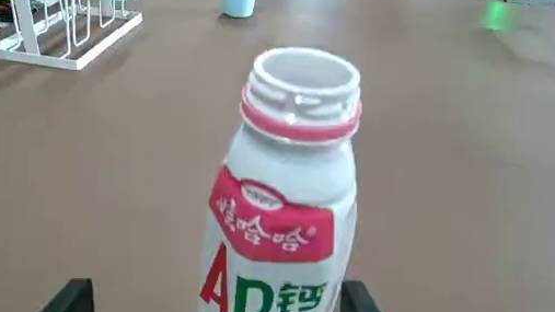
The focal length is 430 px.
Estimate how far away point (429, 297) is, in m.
0.31
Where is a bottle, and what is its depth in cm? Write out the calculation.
Location: (275, 264)
Opposite edges: (206, 221), (355, 235)
Size in pixels = √((355 - 206)² + (235 - 221)²) = 150 px
Real size ≈ 5.9 cm
Depth = focal length × real size / size in pixels = 430 × 5.9 / 150 = 16.9 cm
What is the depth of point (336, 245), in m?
0.15
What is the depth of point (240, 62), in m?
0.64
